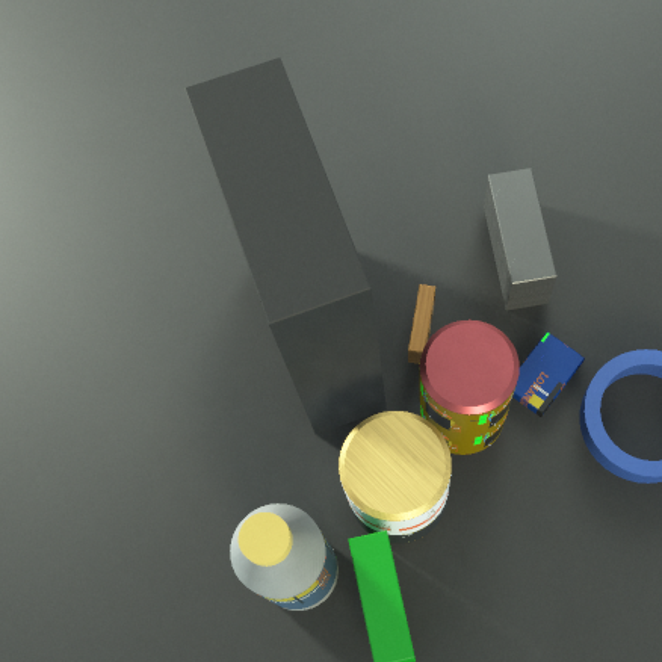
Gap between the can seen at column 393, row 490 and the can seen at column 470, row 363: 10 mm
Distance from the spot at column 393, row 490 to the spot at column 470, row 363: 97 mm
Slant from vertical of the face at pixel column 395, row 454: 90°
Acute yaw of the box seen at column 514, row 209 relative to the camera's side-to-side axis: 82°
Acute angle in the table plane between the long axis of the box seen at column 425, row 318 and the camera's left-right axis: 79°
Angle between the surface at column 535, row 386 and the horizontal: 0°
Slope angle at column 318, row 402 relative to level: 90°
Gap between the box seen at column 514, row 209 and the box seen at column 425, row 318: 54 mm
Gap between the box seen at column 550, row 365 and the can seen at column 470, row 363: 5 mm
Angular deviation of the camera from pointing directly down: 21°
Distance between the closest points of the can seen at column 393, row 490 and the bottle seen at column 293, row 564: 27 mm
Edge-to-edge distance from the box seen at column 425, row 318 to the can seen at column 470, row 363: 18 mm
